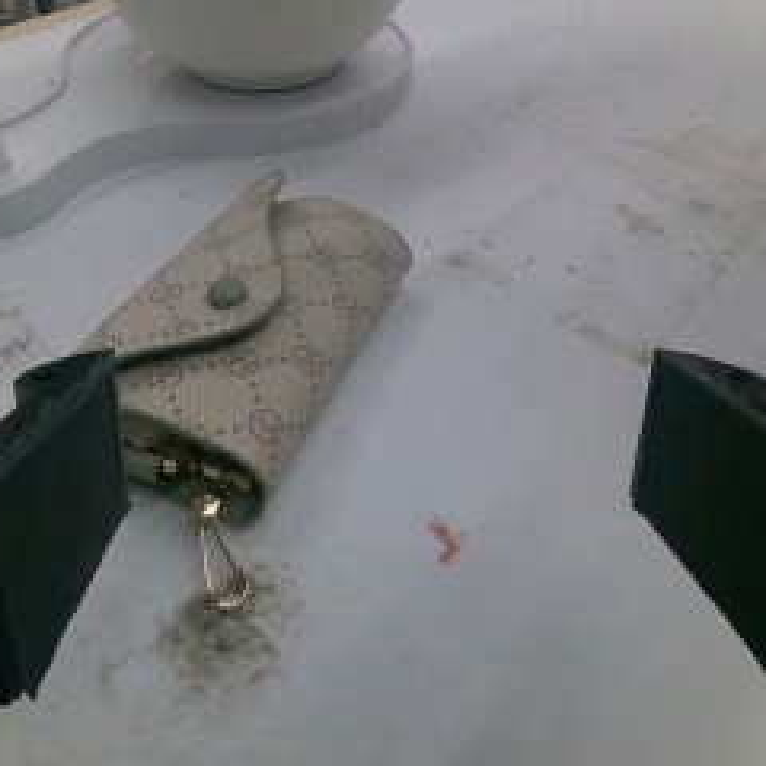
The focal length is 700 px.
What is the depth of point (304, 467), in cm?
18.0
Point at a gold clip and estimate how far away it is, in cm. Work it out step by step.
Location: (209, 502)
Endpoints: (198, 500), (236, 608)
Apparent size = √((236 - 198)² + (608 - 500)²) = 114 px
Physical size ≈ 2.6 cm
Distance from the camera = focal length × physical size / apparent size = 700 × 2.6 / 114 = 16.0 cm
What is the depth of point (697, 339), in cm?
21.4
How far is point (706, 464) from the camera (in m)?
0.090
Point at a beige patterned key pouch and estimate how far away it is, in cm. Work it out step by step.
Location: (237, 336)
Endpoints: (148, 282), (330, 394)
Apparent size = √((330 - 148)² + (394 - 282)²) = 214 px
Physical size ≈ 5.8 cm
Distance from the camera = focal length × physical size / apparent size = 700 × 5.8 / 214 = 19.0 cm
